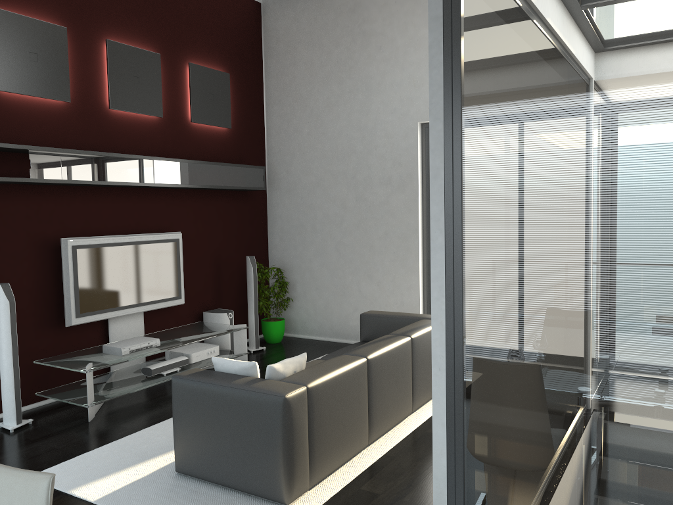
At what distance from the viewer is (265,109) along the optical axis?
792 cm

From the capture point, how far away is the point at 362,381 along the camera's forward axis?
4.02m

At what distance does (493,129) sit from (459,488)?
1.19 m

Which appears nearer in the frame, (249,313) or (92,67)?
(92,67)

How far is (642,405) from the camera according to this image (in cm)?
166

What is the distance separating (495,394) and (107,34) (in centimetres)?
548

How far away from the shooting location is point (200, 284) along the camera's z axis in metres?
6.96

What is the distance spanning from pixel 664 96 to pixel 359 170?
18.8ft

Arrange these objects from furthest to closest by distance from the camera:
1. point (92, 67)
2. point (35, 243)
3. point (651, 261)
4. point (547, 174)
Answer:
point (92, 67)
point (35, 243)
point (547, 174)
point (651, 261)

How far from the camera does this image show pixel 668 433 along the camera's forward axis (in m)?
1.63

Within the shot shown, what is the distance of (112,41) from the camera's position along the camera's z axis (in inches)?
228

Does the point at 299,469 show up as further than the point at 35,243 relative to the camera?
No

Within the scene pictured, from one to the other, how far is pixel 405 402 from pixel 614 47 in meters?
3.48

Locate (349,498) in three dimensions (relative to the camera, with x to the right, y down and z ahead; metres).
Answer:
(0.08, 1.44, 3.43)

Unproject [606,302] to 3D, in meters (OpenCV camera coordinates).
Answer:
(0.78, 0.15, 1.69)

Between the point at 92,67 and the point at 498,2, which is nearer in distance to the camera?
the point at 498,2

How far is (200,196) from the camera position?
692 cm

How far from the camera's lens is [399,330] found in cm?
494

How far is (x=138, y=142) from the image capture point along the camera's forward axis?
614 centimetres

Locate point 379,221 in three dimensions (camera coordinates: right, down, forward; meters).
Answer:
(0.53, -0.38, 7.14)

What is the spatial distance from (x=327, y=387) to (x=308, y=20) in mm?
5412

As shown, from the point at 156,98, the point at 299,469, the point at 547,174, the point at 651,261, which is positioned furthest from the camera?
the point at 156,98

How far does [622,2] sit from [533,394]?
3.82ft
